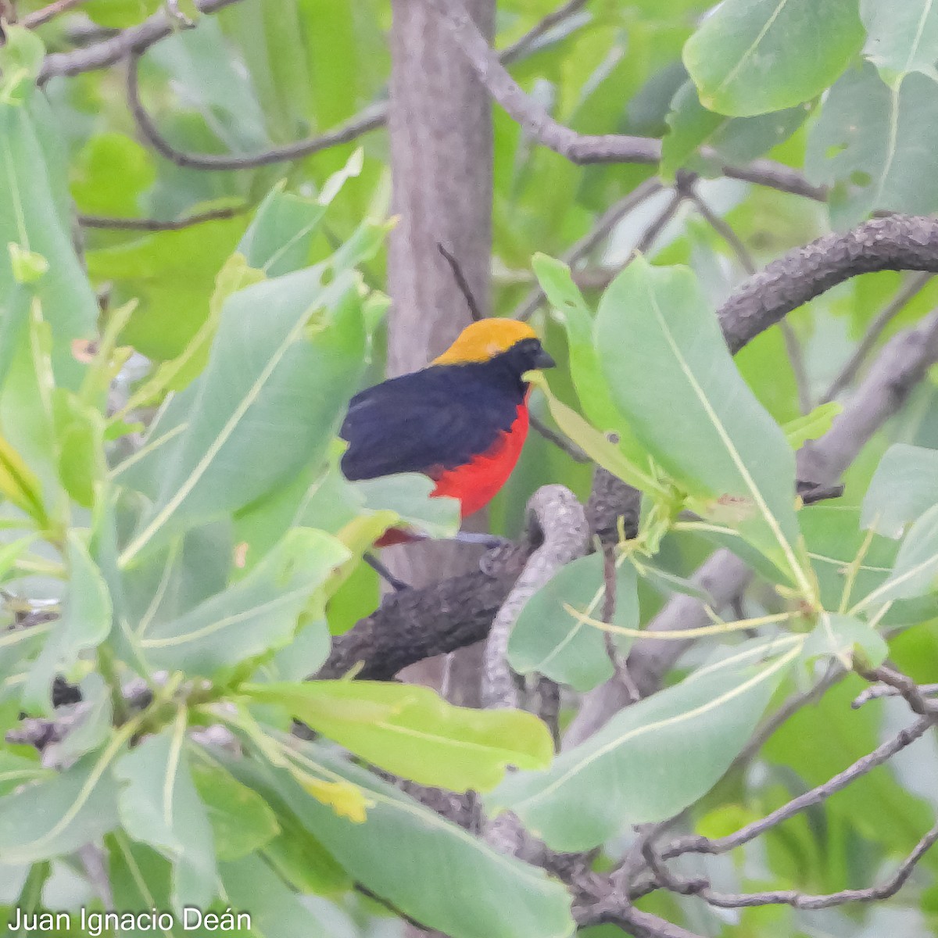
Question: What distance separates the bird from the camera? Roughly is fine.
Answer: About 739 mm.

